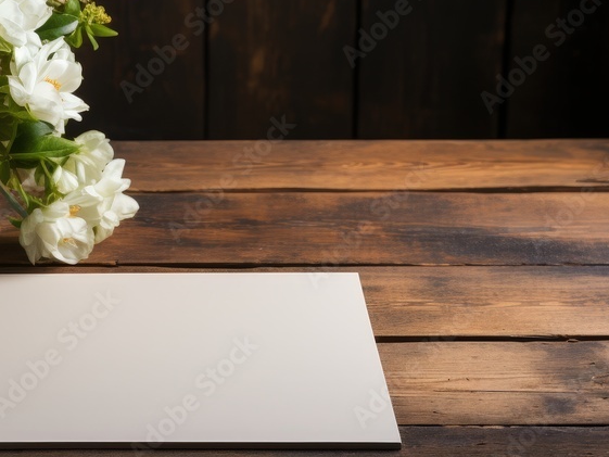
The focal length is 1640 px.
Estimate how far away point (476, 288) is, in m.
1.217
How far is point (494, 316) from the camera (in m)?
1.175
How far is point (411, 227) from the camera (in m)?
1.320
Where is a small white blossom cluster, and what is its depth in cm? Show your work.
Location: (80, 204)
Edge pixels: (36, 262), (113, 153)
Span in the image = √((113 - 36)² + (262 - 153)²) = 133 px
Real span ≈ 9.9 cm
Distance = focal length · real span / span in the image = 1640 · 9.9 / 133 = 122.1 cm
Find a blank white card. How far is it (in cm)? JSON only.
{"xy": [143, 364], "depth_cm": 111.2}
